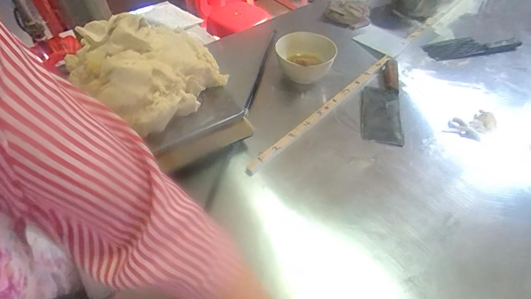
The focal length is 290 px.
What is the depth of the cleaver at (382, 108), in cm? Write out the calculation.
Endpoints: (389, 59), (396, 146)
Real size ≈ 20.6 cm
Apparent size = √((396 − 389)² + (146 − 59)²) = 87 px
Depth = focal length × real size ÷ apparent size = 290 × 20.6 ÷ 87 = 68.7 cm
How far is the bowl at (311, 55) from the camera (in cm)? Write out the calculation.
Endpoints: (275, 52), (337, 52)
Real size ≈ 15.5 cm
Apparent size = 337 − 275 = 62 px
Depth = focal length × real size ÷ apparent size = 290 × 15.5 ÷ 62 = 72.5 cm
